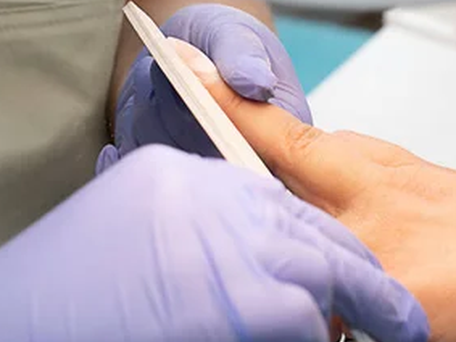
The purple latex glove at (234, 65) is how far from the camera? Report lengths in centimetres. The purple latex glove at (234, 65) sits about 51.0 cm away.
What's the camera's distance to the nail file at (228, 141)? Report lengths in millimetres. Roughly 466 mm from the viewpoint.
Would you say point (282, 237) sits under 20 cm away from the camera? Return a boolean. false
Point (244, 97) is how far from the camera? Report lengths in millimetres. Somewhere near 506 mm.
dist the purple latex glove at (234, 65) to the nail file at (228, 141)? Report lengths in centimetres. 5.3 cm
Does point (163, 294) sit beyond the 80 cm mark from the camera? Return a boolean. false
